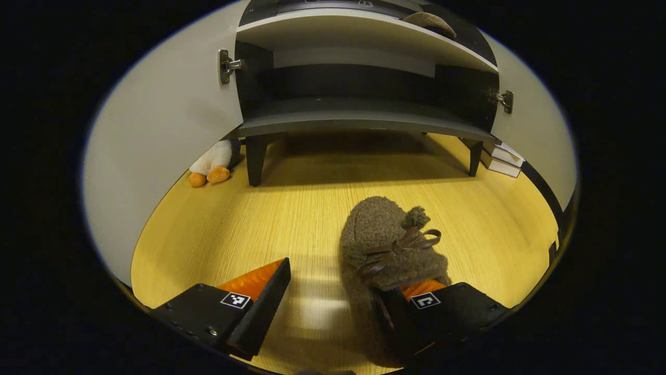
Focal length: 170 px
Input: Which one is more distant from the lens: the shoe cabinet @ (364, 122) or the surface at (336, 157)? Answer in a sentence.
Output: Out of the shoe cabinet @ (364, 122) and the surface at (336, 157), the one further from the camera is the surface at (336, 157).
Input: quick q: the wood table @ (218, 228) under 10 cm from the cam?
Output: No.
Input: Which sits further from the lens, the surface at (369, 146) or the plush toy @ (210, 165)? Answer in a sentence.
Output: For the plush toy @ (210, 165) versus the surface at (369, 146), the deeper object is the surface at (369, 146).
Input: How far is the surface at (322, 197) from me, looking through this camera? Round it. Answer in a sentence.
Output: The surface at (322, 197) has a depth from the camera of 25 cm.
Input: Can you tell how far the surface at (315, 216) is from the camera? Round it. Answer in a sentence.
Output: The distance from the camera to the surface at (315, 216) is 22 cm.
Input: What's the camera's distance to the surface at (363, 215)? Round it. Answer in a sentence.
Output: The camera is separated from the surface at (363, 215) by 16 cm.
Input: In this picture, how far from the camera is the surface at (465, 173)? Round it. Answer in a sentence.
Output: Relative to the camera, the surface at (465, 173) sits at a depth of 29 cm.
